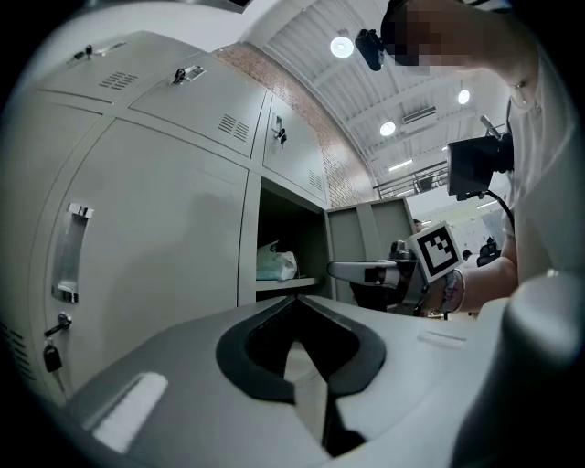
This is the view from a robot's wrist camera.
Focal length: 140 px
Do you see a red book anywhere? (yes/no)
no
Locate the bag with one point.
276,264
